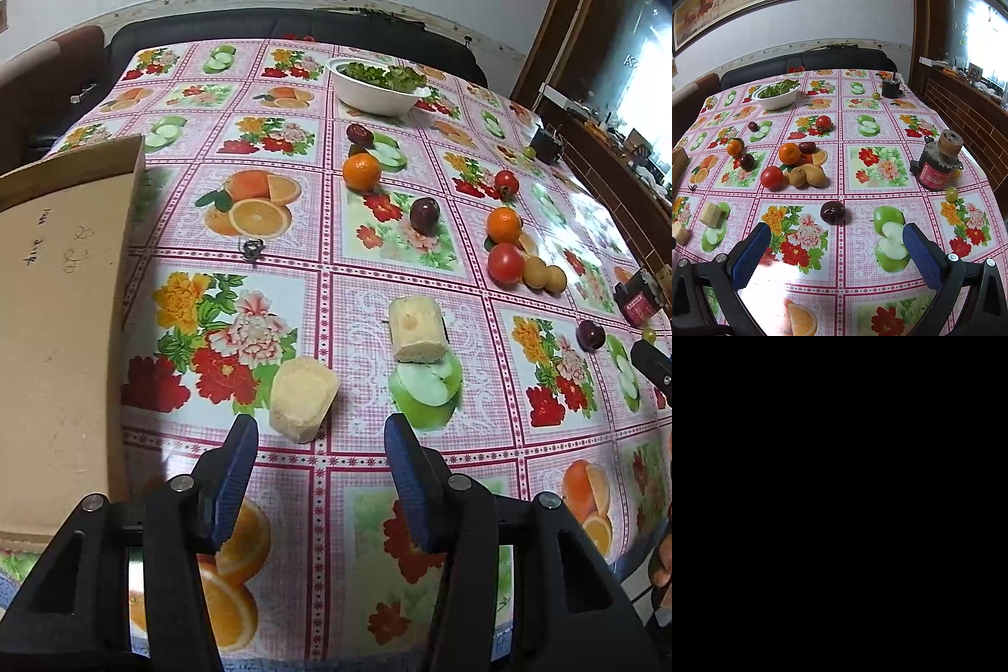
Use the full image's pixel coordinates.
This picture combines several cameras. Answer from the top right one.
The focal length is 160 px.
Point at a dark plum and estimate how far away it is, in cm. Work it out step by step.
Location: (832, 212)
Edges: (820, 212), (845, 212)
Span in the image = 845 - 820 = 25 px
Real span ≈ 2.9 cm
Depth = focal length * real span / span in the image = 160 * 2.9 / 25 = 18.6 cm
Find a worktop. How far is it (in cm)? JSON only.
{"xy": [883, 181], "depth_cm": 23.0}
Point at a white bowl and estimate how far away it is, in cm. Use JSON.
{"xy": [777, 99], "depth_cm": 36.5}
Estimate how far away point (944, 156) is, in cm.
17.6
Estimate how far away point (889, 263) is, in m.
0.148
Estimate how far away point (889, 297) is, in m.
0.121
